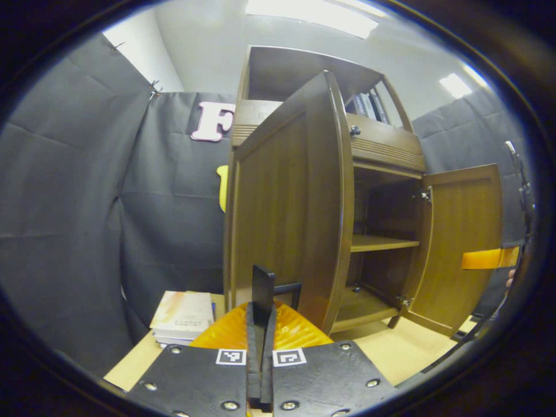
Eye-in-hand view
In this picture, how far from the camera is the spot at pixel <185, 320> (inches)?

16.0 in

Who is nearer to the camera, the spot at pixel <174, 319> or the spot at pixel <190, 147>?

the spot at pixel <174, 319>

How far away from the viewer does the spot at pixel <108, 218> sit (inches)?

22.3 in

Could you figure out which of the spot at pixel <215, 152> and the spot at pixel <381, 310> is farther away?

the spot at pixel <215, 152>

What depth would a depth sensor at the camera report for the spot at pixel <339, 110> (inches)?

4.9 in

